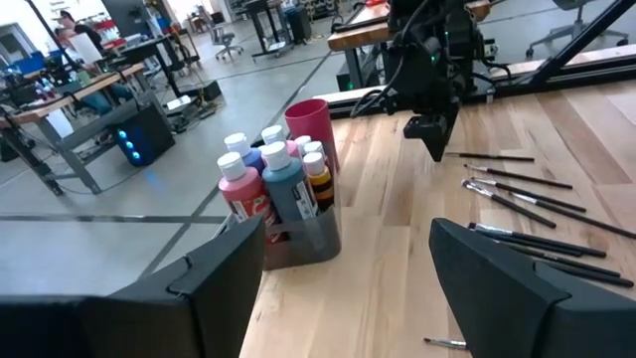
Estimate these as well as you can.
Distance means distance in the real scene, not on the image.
Any idea how far the point at (x=219, y=286) is from the point at (x=335, y=29)? No need to be exact.
Somewhere around 2.0 m.
What's the distance to the point at (x=335, y=29) from the camera position? No need to be exact.
I'd say 1.9 m.
If you measured from the camera, would the point at (x=484, y=205) or the point at (x=62, y=138) be closer?
It's the point at (x=484, y=205).
Who's closer to the camera, the point at (x=495, y=181) or the point at (x=219, y=286)?
The point at (x=219, y=286), by the look of it.
